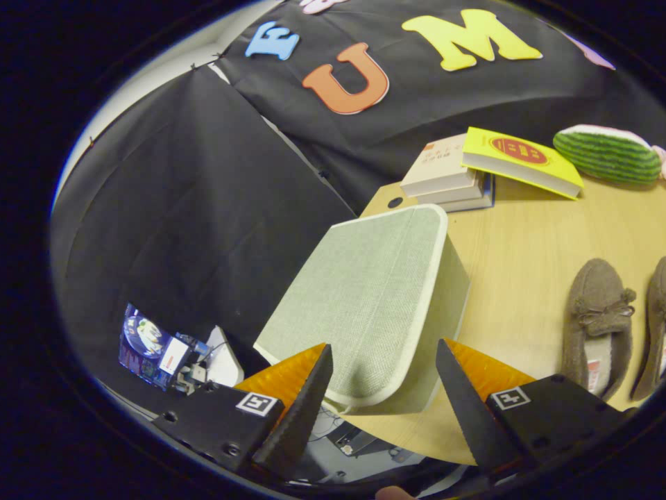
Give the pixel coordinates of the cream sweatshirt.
No cream sweatshirt in this image.

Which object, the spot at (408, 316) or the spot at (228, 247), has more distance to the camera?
The spot at (228, 247).

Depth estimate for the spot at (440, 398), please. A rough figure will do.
21 centimeters.

